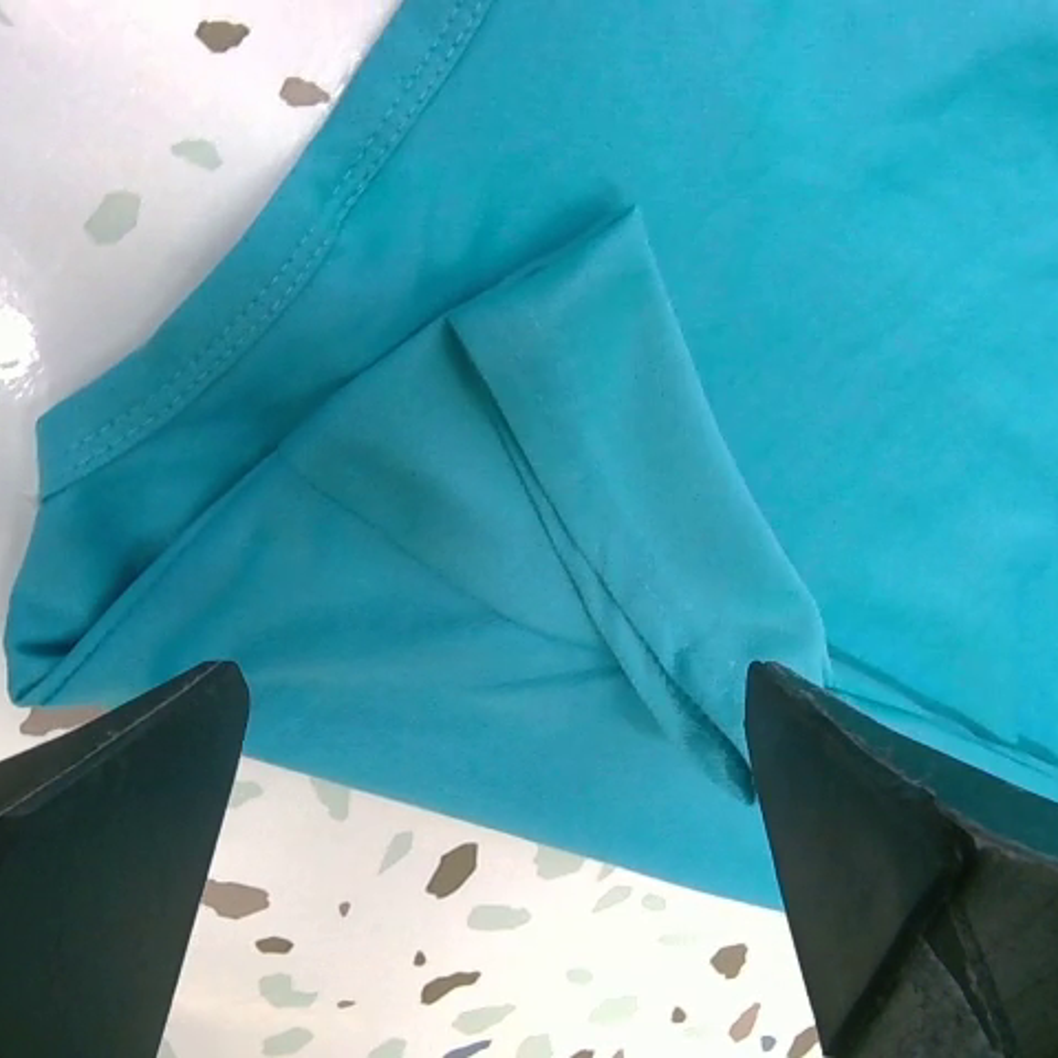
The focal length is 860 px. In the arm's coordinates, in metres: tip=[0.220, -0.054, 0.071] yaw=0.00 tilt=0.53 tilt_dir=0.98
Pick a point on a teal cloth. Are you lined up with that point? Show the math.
Teal cloth: at (649, 336)
Where the gripper would land: (419, 542)
Offset right in the image ≈ 0.057 m
Offset up in the image ≈ 0.045 m
Image right, in the arm's axes = (cos(yaw), sin(yaw)) = (cos(0.00), sin(0.00)) = (1.000, 0.000)
Image up, in the arm's axes = (-sin(yaw), cos(yaw)) = (0.000, 1.000)
Move = offset right × image right + offset up × image up = 0.057 × (1.000, 0.000) + 0.045 × (0.000, 1.000) = (0.057, 0.045) m
Target = tip + move = (0.220, -0.054) + (0.057, 0.045) = (0.277, -0.009) m
Length of the move = √(0.057² + 0.045²) = 0.073 m
Lined up (within 0.02 m)? 0.073 ≥ 0.02, so no
